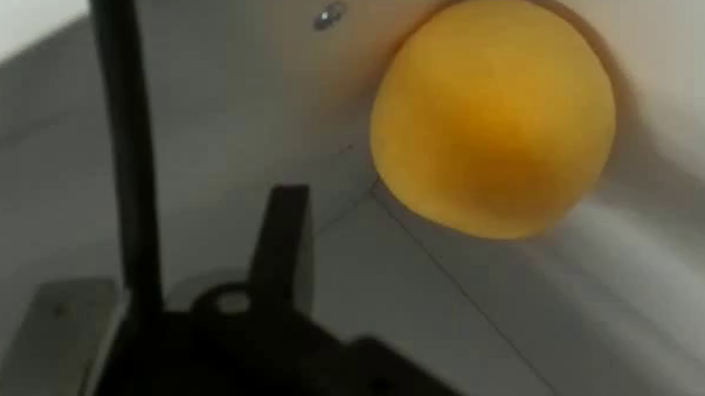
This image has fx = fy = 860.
> Estimate the distance from the camera to the round yellow-orange toy fruit at x=492, y=116. (Unit: cm) A rough figure will do.
The depth is 22cm.
> Distance from camera: which is greater, the point at x=615, y=210 or the sink-side wall at x=230, y=55?
The farther one is the point at x=615, y=210.
> So how far is the round yellow-orange toy fruit at x=492, y=116 from the sink-side wall at x=230, y=55 (cm)? A rough figure will do.
It's about 8cm.
> Depth to the point at x=492, y=137, please. (Unit: cm) A rough figure will do.
Roughly 22cm.
> Between the point at x=398, y=327 and the point at x=1, y=201, what's closest to the camera?
The point at x=1, y=201 is in front.
> If I'm looking through this camera, how far away is the point at x=578, y=75 (cm)? A rough figure will do.
It's 22cm away.
